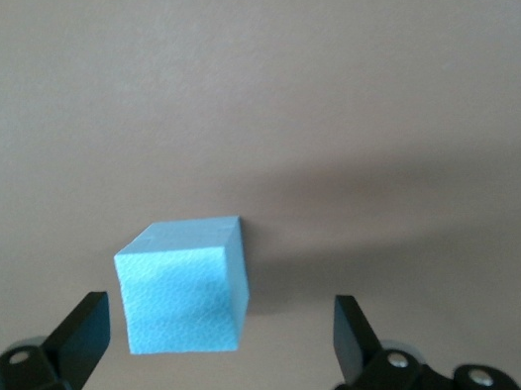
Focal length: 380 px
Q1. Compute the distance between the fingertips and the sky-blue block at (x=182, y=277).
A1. Approx. 1.7 inches

